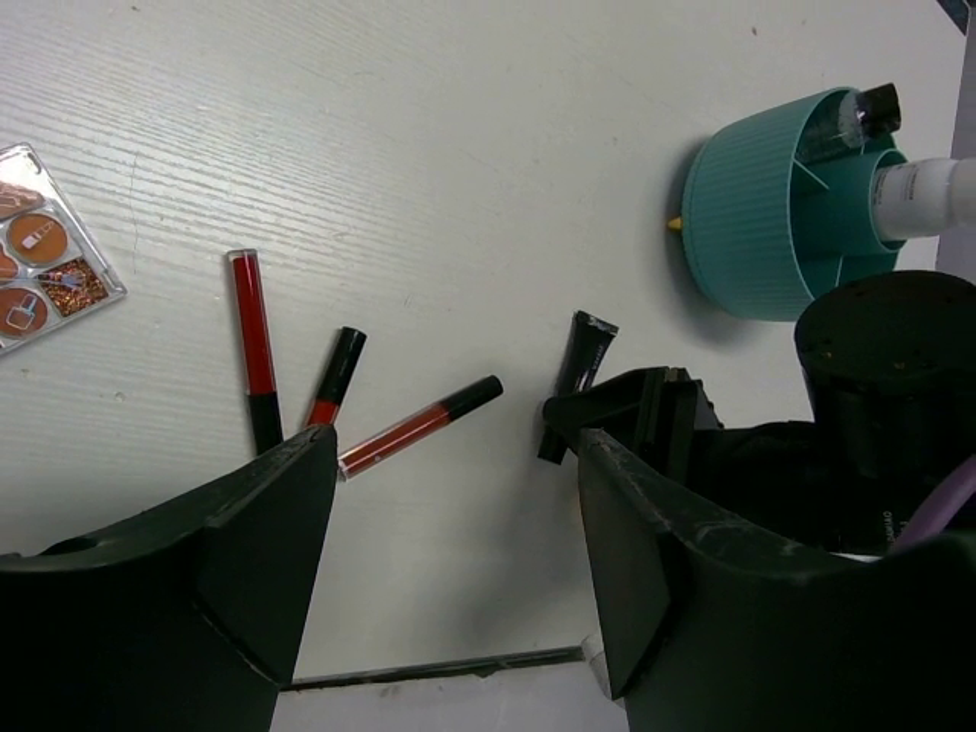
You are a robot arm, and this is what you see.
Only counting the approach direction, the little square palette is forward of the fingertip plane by 0.10 meters.
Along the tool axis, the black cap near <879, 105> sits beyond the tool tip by 0.27 meters.
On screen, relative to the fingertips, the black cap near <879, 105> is higher.
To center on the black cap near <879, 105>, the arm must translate right.
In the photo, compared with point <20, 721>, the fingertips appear higher.
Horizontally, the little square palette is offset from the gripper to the left.
